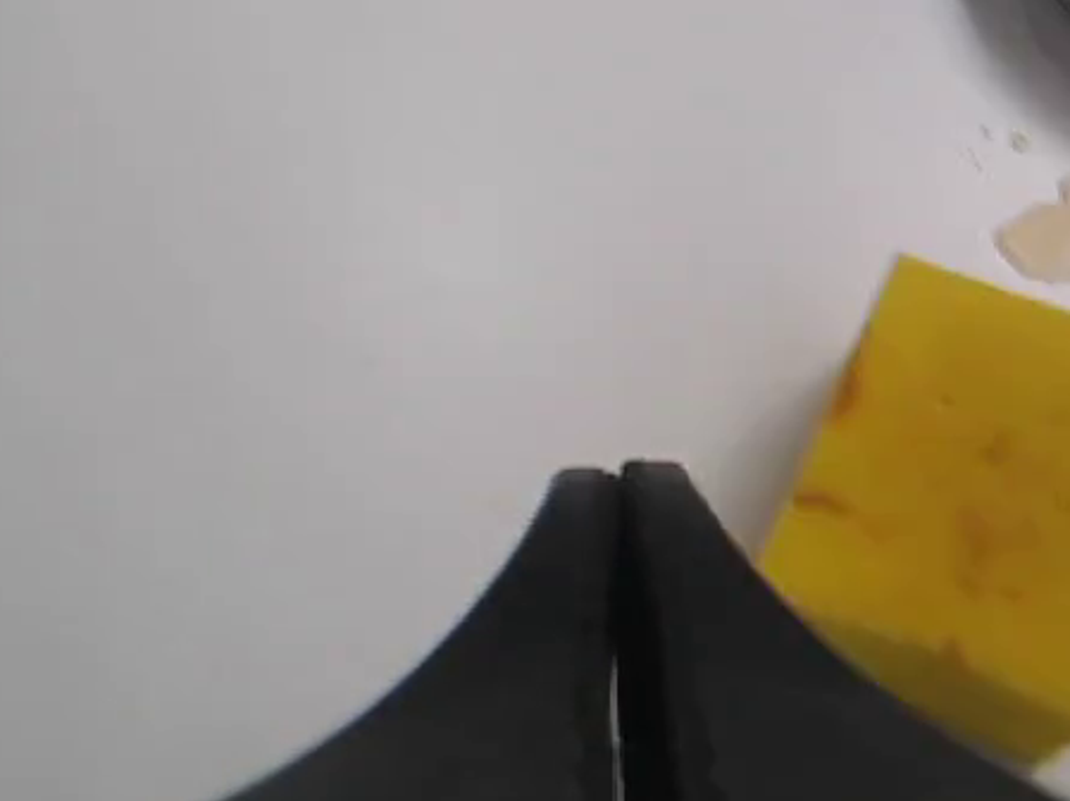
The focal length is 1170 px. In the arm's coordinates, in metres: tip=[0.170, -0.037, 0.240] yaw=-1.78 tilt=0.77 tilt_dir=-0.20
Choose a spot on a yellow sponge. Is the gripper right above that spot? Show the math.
Yellow sponge: pixel (975, 535)
Spot straight below the gripper: (623, 735)
Error right in the picture ≈ 0.097 m
Error up in the picture ≈ 0.047 m
Picture right, in the arm's axes = (cos(yaw), sin(yaw)) = (cos(-1.78), sin(-1.78)) = (-0.208, -0.978)
Picture up, in the arm's axes = (-sin(yaw), cos(yaw)) = (0.978, -0.208)
Move = error right * picture right + error up * picture up = 0.097 * (-0.208, -0.978) + 0.047 * (0.978, -0.208) = (0.026, -0.105) m
New position = tip + move = (0.170, -0.037) + (0.026, -0.105) = (0.196, -0.142) m
Length of the move = sqrt(0.026^2 + (-0.105)^2) = 0.108 m
Lined up (within 0.02 m)? 0.108 >= 0.02, so no
